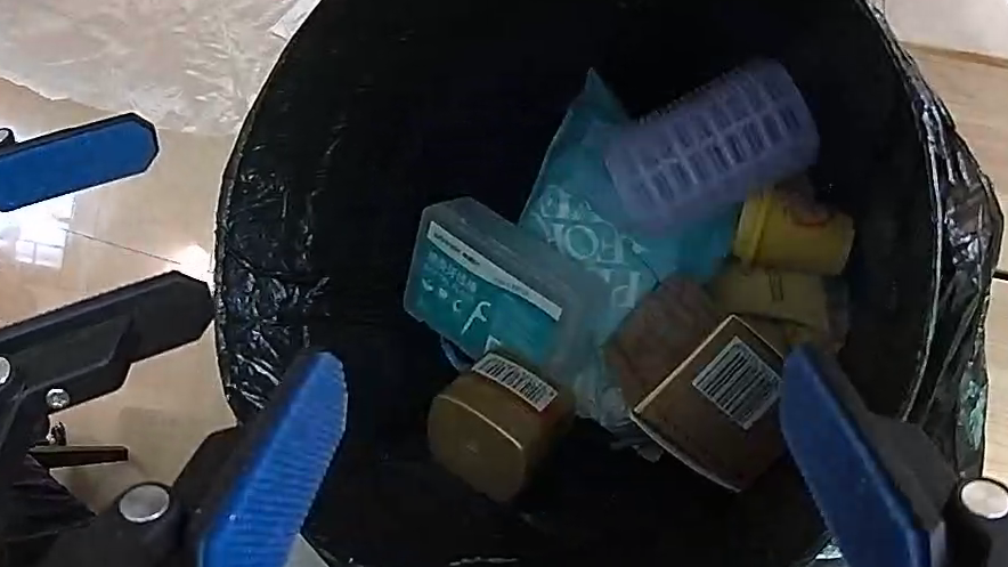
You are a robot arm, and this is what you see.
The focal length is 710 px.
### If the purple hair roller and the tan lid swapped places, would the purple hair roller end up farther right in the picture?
No.

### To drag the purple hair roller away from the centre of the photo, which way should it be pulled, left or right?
Right.

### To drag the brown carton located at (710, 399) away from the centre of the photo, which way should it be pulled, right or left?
Right.

